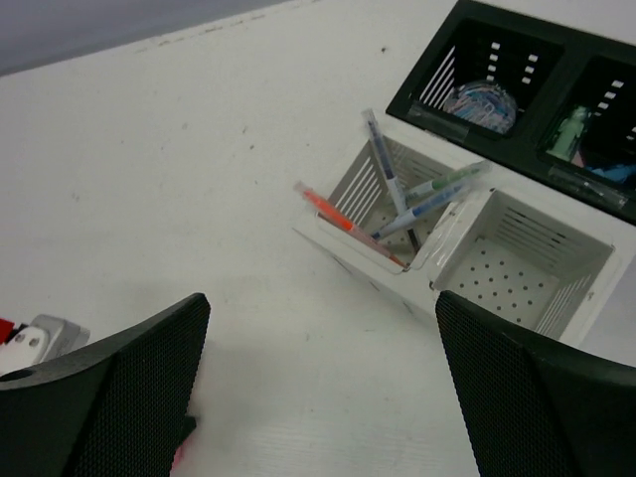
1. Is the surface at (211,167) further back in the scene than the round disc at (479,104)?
Yes
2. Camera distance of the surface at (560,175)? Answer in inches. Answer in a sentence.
Seen from the camera, the surface at (560,175) lies at a depth of 9.4 inches.
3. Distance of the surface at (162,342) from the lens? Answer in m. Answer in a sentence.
Measured from the camera, the surface at (162,342) is 0.106 meters away.
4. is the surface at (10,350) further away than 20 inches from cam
No
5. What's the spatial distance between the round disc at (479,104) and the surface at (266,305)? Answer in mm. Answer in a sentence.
The Euclidean distance from the round disc at (479,104) to the surface at (266,305) measures 275 millimeters.
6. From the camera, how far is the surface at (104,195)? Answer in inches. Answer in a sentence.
The depth of the surface at (104,195) is 20.2 inches.
